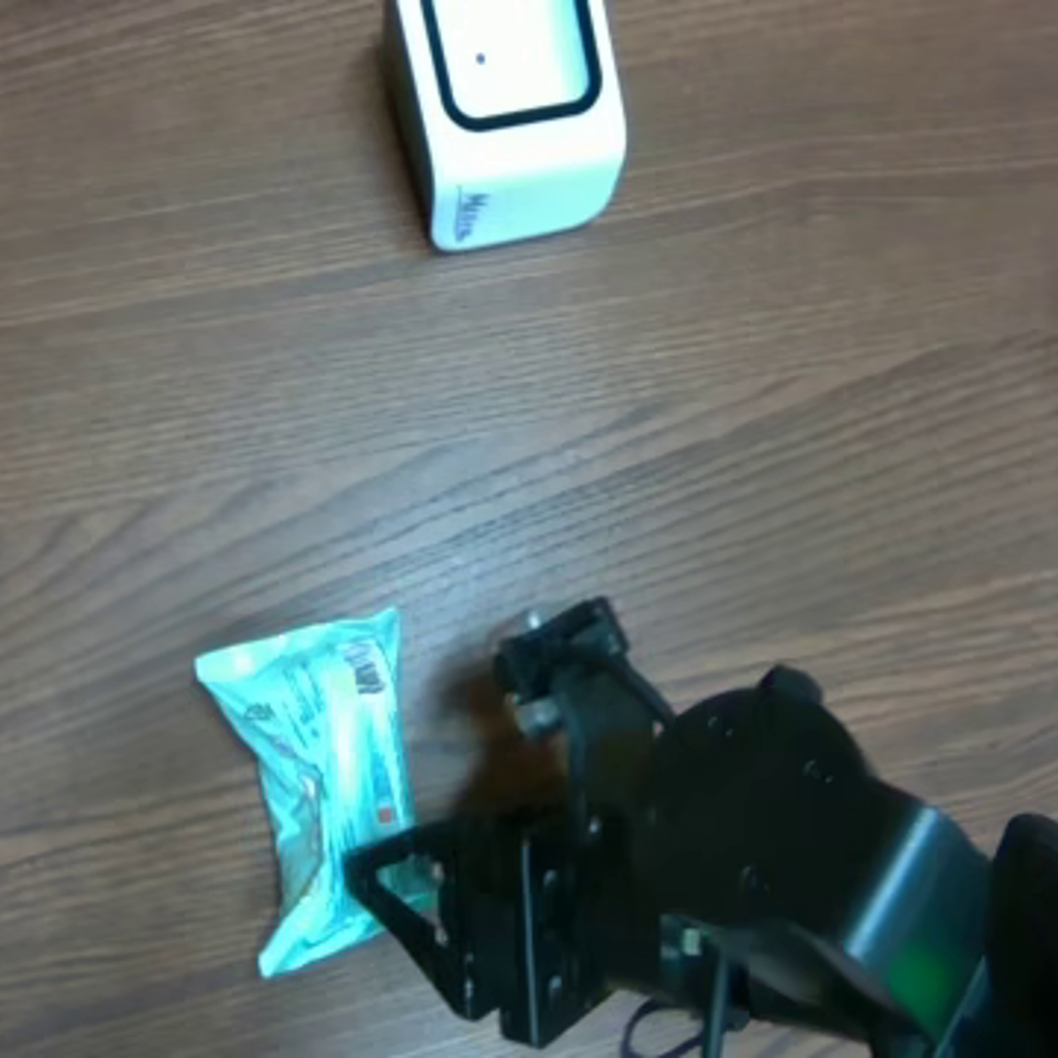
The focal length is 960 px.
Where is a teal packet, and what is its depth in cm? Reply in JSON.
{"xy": [301, 686], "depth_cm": 37.8}
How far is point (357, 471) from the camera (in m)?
0.43
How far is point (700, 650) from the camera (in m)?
0.44
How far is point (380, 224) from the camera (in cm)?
45.4
